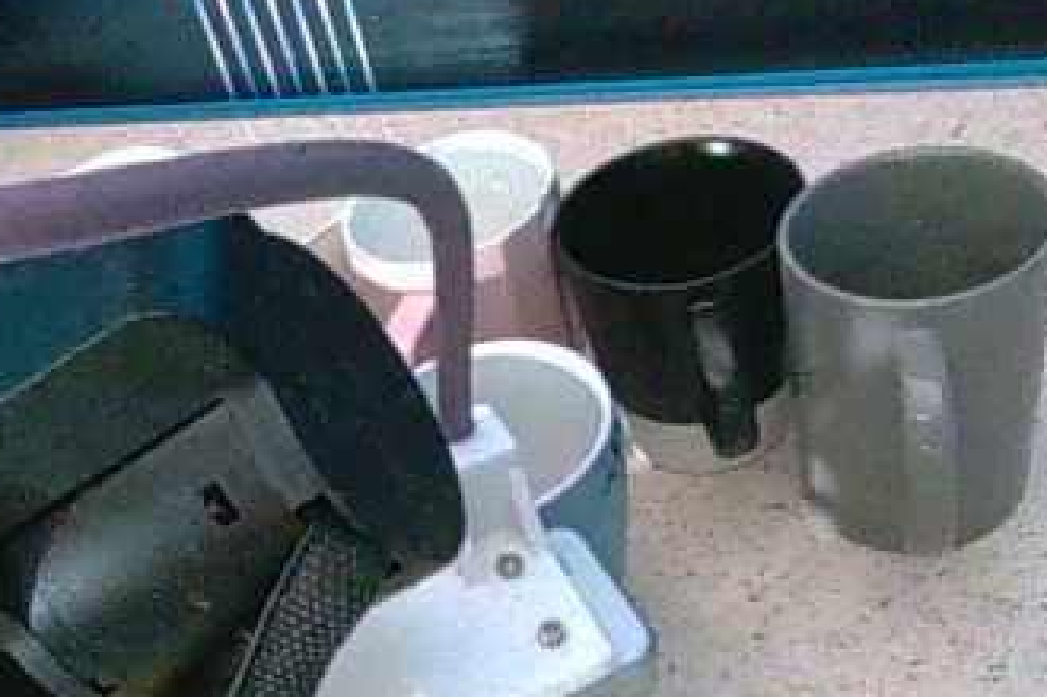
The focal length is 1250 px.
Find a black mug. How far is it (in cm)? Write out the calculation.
Position in the image: (663, 237)
Edges: (659, 465), (684, 142)
Size in pixels = √((684 - 659)² + (465 - 142)²) = 324 px
Real size ≈ 12.1 cm
Depth = focal length × real size / size in pixels = 1250 × 12.1 / 324 = 46.7 cm
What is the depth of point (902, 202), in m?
0.41
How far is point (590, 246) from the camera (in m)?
0.47
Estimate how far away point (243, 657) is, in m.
0.18
